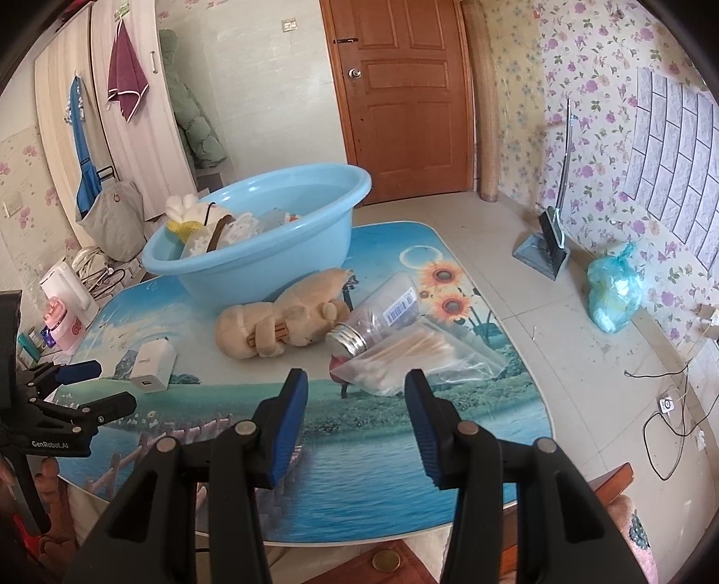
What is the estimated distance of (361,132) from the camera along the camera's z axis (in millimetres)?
1438

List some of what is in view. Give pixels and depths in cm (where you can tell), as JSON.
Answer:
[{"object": "blue bag", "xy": [614, 288]}, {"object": "tan plush toy", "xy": [279, 321], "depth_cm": 19.7}, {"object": "white charger", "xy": [153, 362], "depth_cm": 19.6}, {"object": "wooden door", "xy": [405, 99], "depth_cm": 132.1}, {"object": "pink bottle", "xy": [65, 321]}, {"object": "dustpan", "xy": [546, 243], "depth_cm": 108.6}]

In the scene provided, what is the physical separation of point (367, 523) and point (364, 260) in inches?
10.18

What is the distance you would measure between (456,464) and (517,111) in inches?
70.89

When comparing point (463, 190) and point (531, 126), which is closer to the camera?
point (531, 126)

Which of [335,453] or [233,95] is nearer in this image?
[335,453]

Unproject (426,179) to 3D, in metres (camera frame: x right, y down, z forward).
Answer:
(0.477, -0.841, 1.701)

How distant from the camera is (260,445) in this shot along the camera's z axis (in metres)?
0.071

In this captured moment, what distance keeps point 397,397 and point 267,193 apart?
324mm

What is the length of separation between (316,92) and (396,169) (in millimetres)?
717

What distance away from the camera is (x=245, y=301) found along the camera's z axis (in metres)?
0.226

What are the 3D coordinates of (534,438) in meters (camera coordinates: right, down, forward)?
(0.114, 0.086, 0.133)

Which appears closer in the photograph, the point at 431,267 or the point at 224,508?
the point at 224,508

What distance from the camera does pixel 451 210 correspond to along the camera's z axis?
62.71 inches

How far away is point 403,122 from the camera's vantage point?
1426 mm

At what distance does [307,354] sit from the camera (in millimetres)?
218

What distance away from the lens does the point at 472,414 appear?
0.157m

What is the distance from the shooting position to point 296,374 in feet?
0.361
